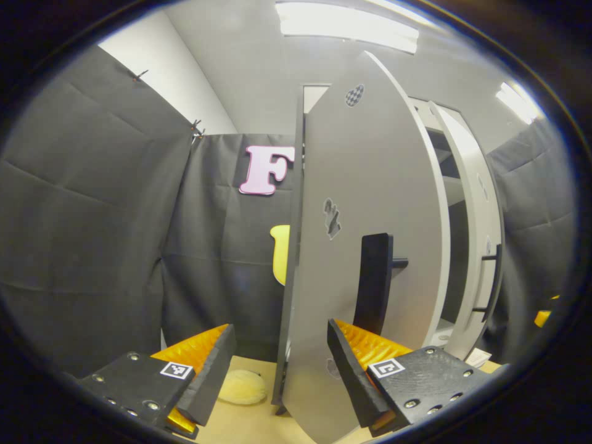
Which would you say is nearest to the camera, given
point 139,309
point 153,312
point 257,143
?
point 139,309

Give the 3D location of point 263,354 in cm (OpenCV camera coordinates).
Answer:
(-14.0, 72.3, 74.0)

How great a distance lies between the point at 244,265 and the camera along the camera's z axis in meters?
0.83

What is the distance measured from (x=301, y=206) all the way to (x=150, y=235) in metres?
0.76

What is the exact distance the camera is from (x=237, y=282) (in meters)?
0.81

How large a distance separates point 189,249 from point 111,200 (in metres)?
0.45

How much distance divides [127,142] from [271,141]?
793 mm

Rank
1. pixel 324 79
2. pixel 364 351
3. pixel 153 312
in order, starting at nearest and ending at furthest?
pixel 364 351, pixel 153 312, pixel 324 79

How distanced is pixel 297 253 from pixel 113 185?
2.530 feet

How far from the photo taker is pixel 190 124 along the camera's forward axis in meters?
0.99

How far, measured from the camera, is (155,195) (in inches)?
29.79

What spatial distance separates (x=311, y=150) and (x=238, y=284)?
702 mm

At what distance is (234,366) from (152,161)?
1.18 meters

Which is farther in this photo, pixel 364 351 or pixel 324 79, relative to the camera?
pixel 324 79

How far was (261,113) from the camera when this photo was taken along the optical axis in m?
2.16

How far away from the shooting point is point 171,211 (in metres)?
0.85

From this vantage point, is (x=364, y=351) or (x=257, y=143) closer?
(x=364, y=351)

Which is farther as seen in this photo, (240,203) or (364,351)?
(240,203)

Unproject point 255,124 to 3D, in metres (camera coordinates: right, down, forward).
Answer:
(-0.538, -1.553, 2.420)

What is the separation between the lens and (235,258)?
32.91 inches

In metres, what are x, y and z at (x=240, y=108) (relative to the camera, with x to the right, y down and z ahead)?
(-0.665, -1.652, 2.051)

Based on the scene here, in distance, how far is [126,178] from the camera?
22.82 inches

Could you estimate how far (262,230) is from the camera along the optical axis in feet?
2.91
